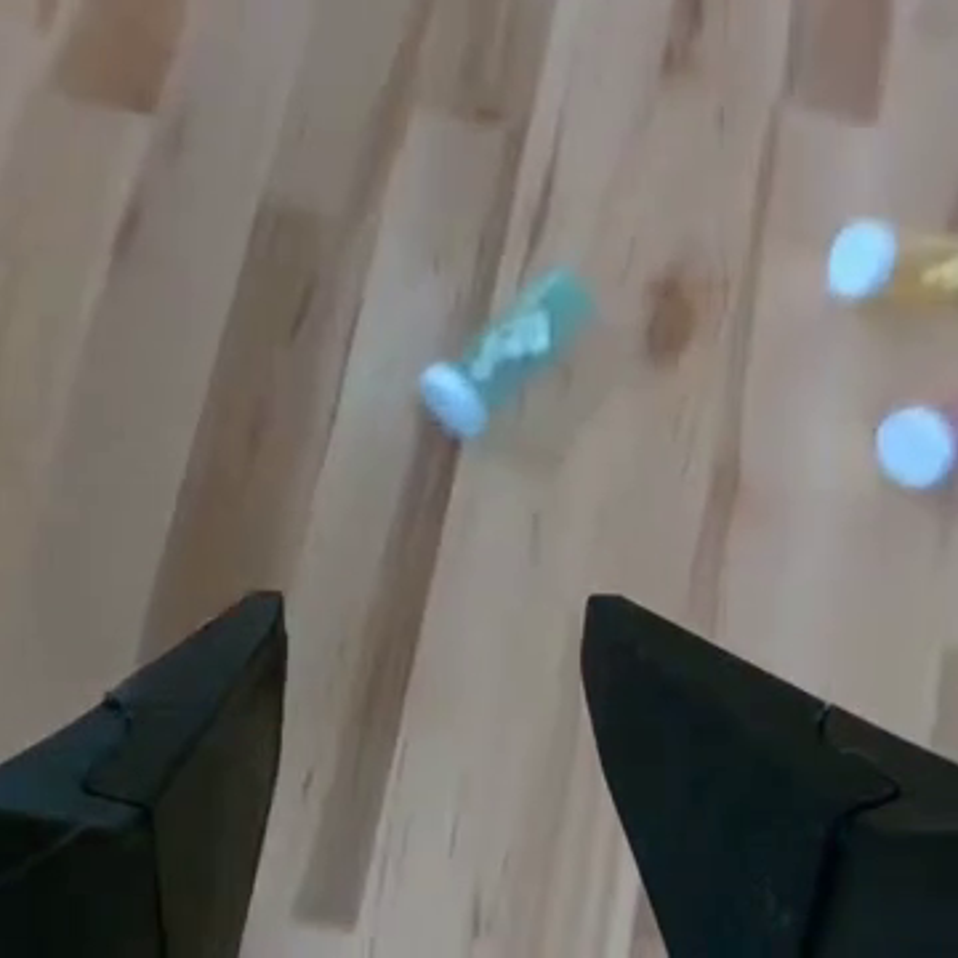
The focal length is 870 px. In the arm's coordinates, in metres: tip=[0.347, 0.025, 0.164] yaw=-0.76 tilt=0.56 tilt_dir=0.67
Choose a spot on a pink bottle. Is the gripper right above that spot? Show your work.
Pink bottle: at (932, 437)
Spot straight below the gripper: (361, 652)
Error right in the image: about 0.190 m
Error up in the image: about 0.069 m
Image right, in the arm's axes = (cos(yaw), sin(yaw)) = (cos(-0.76), sin(-0.76)) = (0.725, -0.689)
Image up, in the arm's axes = (-sin(yaw), cos(yaw)) = (0.689, 0.725)
Move = error right * image right + error up * image up = 0.190 * (0.725, -0.689) + 0.069 * (0.689, 0.725) = (0.185, -0.081) m
New position = tip + move = (0.347, 0.025) + (0.185, -0.081) = (0.532, -0.056) m
Length of the move = sqrt(0.185^2 + (-0.081)^2) = 0.202 m
Lined up (within 0.02 m)? 0.202 >= 0.02, so no
